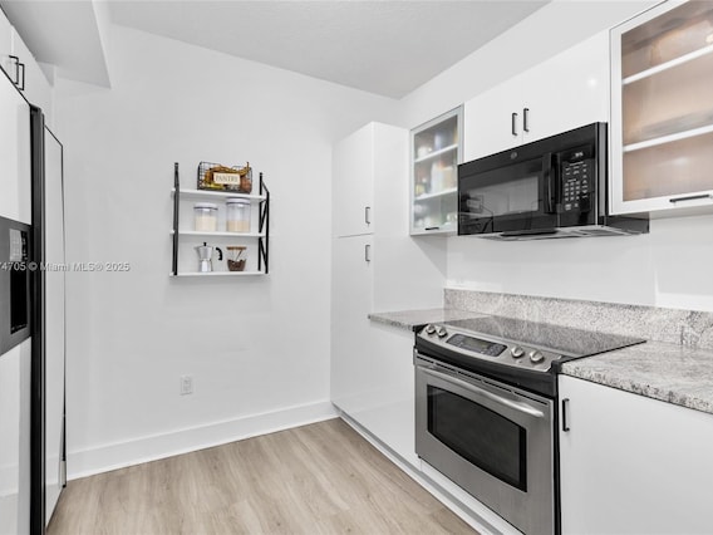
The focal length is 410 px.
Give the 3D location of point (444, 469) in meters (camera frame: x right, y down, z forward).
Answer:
(0.41, 0.94, 1.89)

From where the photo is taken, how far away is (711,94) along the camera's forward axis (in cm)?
130

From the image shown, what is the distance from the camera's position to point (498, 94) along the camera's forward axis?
2.02 metres

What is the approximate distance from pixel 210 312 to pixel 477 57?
7.85 feet

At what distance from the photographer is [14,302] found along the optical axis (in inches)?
54.6

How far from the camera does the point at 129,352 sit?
8.12ft

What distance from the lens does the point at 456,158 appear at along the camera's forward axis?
2.40m

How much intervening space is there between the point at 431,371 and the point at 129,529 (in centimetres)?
153

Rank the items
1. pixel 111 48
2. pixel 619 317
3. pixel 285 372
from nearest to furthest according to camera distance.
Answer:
pixel 619 317 < pixel 111 48 < pixel 285 372

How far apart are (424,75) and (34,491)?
124 inches

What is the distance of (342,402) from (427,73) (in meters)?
2.44

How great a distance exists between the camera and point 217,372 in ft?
8.91

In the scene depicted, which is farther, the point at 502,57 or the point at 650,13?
the point at 502,57

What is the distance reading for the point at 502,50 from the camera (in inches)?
96.3

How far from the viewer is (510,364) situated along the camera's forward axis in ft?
5.05

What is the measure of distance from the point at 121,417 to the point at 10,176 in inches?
65.5

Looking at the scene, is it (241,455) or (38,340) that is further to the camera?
(241,455)

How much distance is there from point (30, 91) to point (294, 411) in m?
2.32

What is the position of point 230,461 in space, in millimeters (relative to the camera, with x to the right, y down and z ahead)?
(-747, 1152, 2457)

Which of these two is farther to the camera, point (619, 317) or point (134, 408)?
point (134, 408)

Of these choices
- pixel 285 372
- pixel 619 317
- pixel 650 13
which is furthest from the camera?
pixel 285 372

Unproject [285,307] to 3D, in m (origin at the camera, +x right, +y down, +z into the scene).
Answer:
(-0.50, 0.28, 2.93)

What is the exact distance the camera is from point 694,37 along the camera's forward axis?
52.2 inches
